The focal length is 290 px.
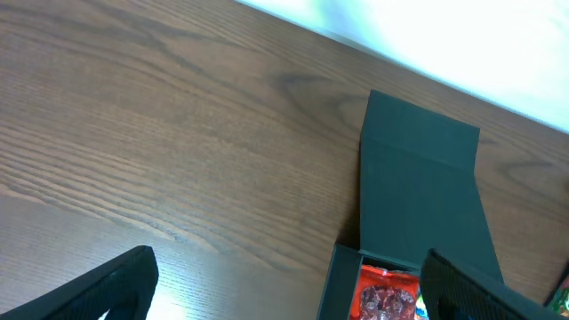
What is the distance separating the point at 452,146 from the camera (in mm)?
466

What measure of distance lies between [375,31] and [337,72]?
8.4 centimetres

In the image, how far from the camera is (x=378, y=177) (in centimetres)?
40.0

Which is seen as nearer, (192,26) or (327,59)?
(192,26)

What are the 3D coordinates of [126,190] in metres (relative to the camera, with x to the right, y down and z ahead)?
(-0.205, 0.039, 0.367)

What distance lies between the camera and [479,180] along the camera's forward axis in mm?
467

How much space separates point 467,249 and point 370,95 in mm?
254

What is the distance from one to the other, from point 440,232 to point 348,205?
12.4 centimetres

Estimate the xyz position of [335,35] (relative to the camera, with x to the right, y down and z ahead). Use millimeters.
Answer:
(77, -199, 457)

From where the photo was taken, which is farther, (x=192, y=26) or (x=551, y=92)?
(x=551, y=92)

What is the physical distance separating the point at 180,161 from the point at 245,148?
0.088 meters

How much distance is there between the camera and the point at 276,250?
1.285ft

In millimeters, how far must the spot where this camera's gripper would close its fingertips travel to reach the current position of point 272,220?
305

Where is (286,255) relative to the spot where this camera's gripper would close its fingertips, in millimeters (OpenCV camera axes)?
(0, 96, 298)

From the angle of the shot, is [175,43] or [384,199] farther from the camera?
[175,43]

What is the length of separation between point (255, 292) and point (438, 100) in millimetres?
410

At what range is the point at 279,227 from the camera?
397mm

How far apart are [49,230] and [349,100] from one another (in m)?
0.434

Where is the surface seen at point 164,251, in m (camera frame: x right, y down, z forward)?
(-0.155, 0.115, 0.365)

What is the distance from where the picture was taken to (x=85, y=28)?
38.7 centimetres

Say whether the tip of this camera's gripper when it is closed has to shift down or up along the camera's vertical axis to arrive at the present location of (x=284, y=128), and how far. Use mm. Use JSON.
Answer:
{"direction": "up", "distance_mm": 80}

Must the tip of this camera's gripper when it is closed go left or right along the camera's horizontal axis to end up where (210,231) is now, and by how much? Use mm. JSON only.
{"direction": "left", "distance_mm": 100}

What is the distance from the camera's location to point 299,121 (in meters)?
0.424

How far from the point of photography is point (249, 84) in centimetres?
41.8

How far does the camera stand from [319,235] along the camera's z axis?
40.5 cm
